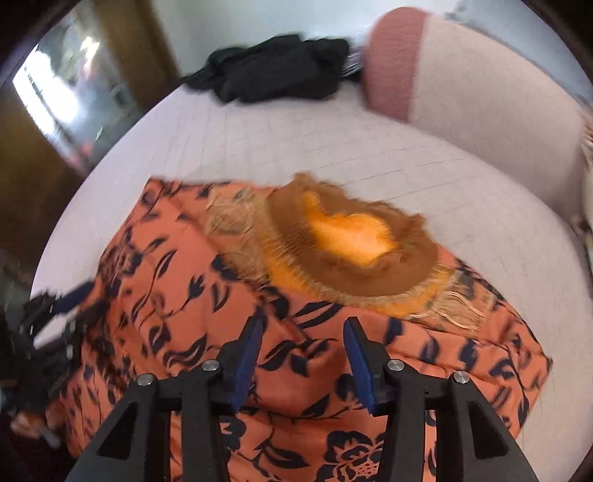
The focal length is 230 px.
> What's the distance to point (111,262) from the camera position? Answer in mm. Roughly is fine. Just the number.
187
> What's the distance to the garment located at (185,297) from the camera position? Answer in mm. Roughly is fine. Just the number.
170
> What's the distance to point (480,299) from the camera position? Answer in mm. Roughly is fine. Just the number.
146
